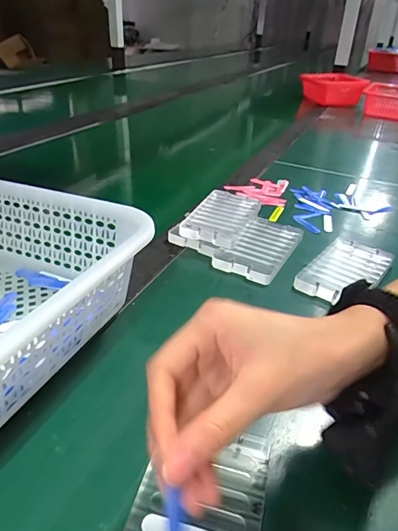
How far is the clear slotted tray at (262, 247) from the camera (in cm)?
45.3
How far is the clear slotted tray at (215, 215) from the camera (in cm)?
48.6
